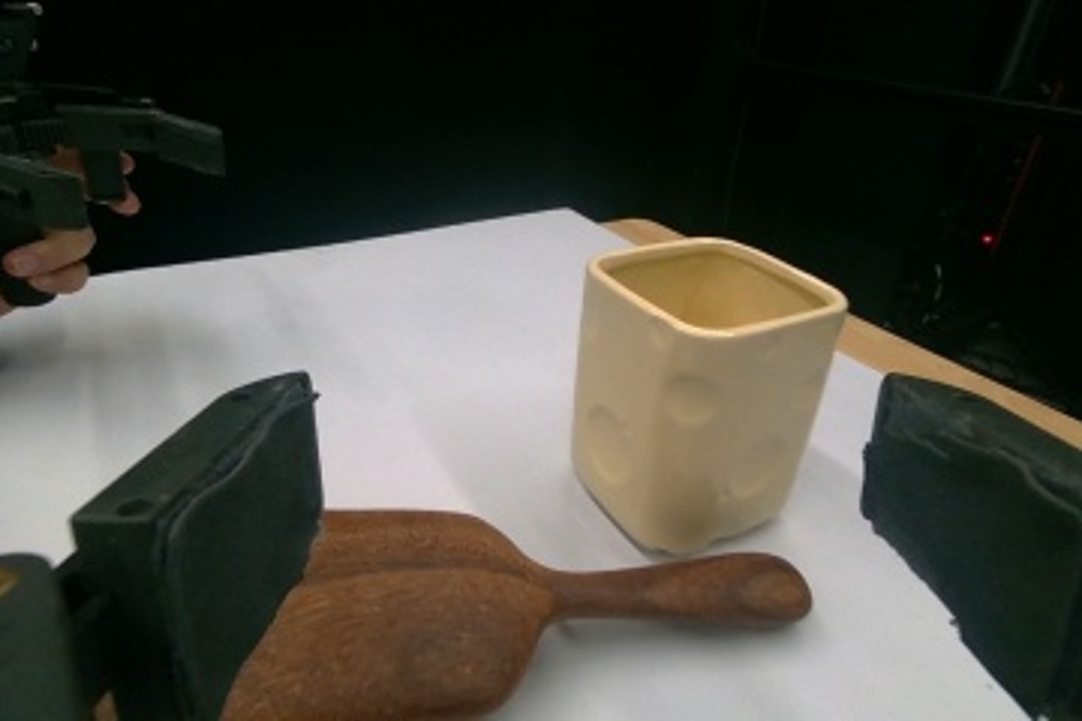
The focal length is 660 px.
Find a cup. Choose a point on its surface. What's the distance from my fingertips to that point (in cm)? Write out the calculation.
Where the fingertips would meet: at (588, 398), depth ≈ 11.2 cm
Cup: at (707, 334), depth ≈ 21.7 cm
Ahead = object depth − fingertip depth = 21.7 − 11.2 = 10.5 cm
Right of the fingertips ≈ 4.8 cm
Down from the fingertips ≈ -1.5 cm
Distance = √(ahead² + right² + down²) = √(10.5² + 4.8² + (-1.5)²) = 11.6 cm
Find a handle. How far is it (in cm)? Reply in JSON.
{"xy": [743, 590], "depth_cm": 23.2}
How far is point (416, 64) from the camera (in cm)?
76.8
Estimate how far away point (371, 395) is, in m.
0.373
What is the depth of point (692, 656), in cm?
23.5
